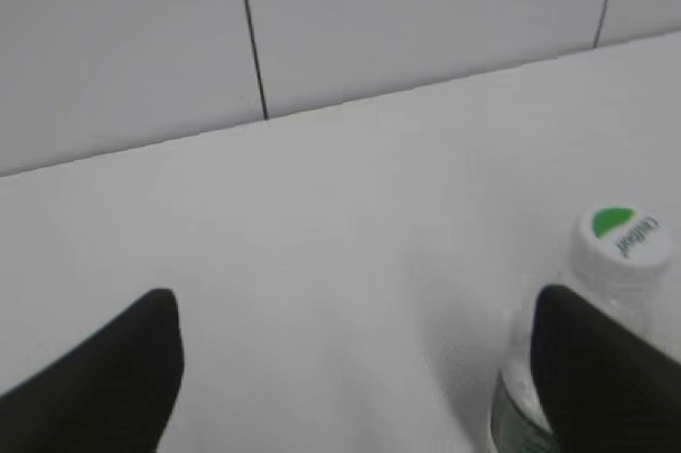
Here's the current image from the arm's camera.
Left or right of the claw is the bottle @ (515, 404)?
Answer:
right
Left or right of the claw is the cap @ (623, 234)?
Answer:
right
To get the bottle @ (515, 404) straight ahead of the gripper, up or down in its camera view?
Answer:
down
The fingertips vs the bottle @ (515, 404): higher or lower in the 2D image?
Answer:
higher
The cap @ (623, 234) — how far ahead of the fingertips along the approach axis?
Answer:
8.2 cm
